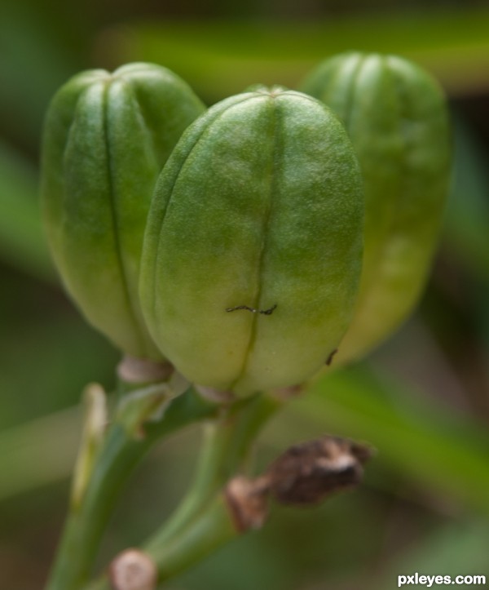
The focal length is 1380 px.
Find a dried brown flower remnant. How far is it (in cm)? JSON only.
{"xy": [297, 478], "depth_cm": 11.5}
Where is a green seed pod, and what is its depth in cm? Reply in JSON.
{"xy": [391, 179], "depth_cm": 11.6}
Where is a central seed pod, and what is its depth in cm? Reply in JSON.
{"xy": [255, 243], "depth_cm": 10.2}
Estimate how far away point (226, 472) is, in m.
0.12
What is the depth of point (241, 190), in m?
0.10
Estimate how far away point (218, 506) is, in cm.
12.0
